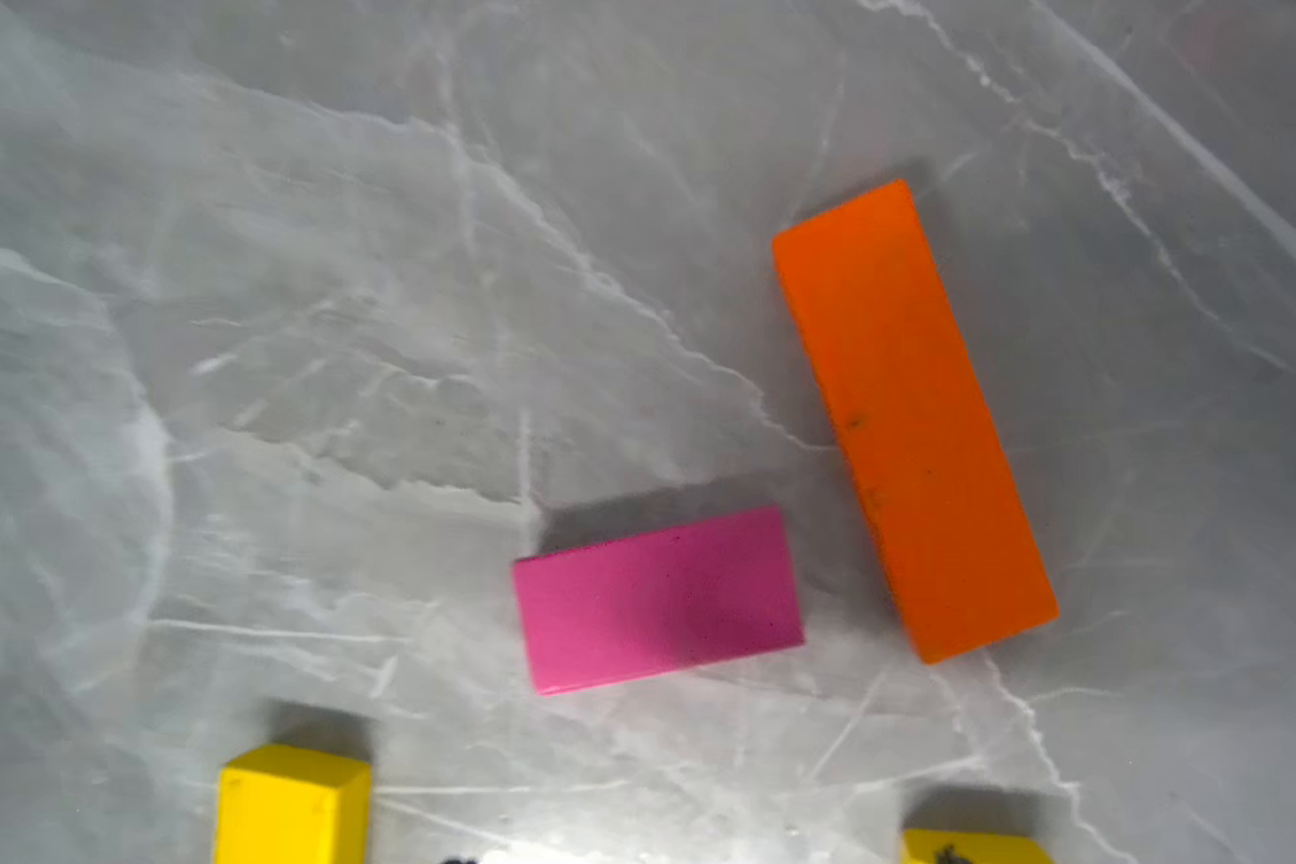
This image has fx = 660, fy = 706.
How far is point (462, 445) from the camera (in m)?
0.161
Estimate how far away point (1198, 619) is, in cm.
14.3
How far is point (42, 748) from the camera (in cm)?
17.6
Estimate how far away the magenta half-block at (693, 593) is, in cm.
14.3
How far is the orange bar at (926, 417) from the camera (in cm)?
13.0
